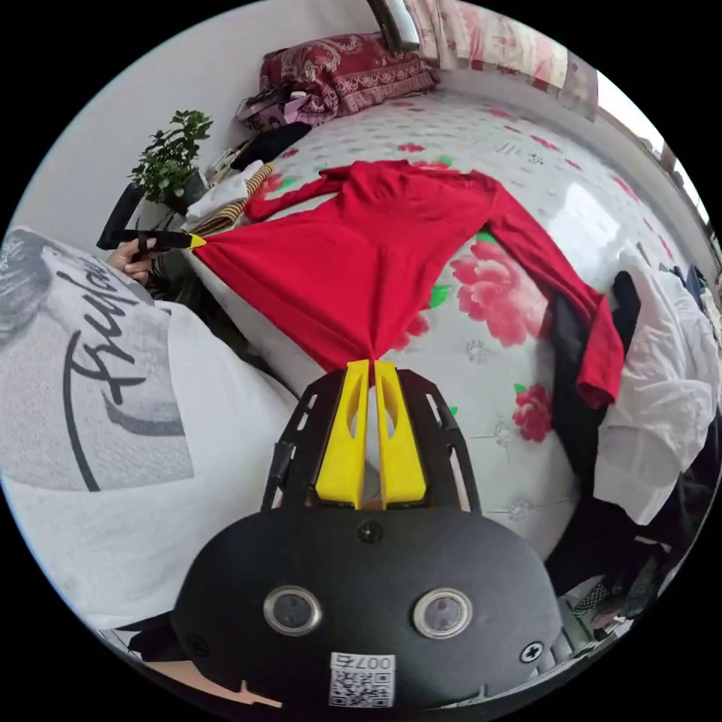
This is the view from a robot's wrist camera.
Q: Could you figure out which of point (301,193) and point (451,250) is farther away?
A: Point (301,193)
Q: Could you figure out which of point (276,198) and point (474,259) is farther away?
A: Point (276,198)
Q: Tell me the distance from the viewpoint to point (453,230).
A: 29.4 centimetres
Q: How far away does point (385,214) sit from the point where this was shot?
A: 33.0 centimetres
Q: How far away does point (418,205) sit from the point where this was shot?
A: 31.9 centimetres
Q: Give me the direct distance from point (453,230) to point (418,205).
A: 9.0 centimetres
